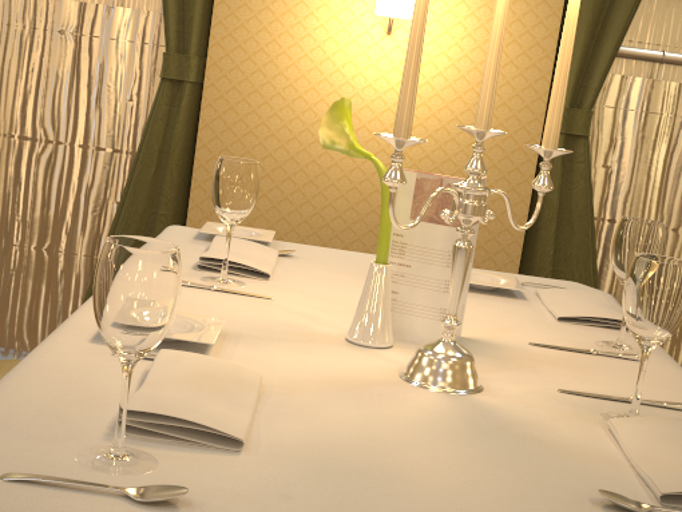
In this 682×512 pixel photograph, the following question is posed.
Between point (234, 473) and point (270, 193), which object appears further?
point (270, 193)

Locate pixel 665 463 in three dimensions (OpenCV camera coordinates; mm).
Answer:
(385, 246, 1442)

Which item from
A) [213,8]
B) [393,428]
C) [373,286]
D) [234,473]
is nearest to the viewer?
[234,473]

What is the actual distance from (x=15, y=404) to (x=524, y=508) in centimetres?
57

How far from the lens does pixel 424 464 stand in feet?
4.41

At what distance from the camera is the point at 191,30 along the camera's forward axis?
147 inches

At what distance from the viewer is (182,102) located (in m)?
3.78

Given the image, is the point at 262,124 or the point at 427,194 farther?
the point at 262,124

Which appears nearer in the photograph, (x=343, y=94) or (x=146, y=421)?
(x=146, y=421)

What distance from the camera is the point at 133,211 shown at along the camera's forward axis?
3849 mm

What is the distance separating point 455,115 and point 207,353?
2.25m

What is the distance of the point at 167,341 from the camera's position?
170 centimetres

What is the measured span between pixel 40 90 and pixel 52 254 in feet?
1.85

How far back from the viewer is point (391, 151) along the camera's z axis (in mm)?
3789

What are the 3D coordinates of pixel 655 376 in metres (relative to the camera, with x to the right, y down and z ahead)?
(0.50, 0.19, 1.94)

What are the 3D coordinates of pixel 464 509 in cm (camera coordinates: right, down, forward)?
(13, 26, 122)

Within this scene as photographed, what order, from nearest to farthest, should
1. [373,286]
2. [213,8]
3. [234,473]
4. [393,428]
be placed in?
[234,473] < [393,428] < [373,286] < [213,8]

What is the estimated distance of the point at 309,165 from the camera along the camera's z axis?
3798 millimetres

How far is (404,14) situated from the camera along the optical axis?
134 inches

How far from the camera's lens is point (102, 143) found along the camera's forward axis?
13.0 ft

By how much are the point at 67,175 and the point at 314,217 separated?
0.88 meters

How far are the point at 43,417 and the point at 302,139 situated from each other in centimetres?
255

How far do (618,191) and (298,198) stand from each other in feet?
3.50
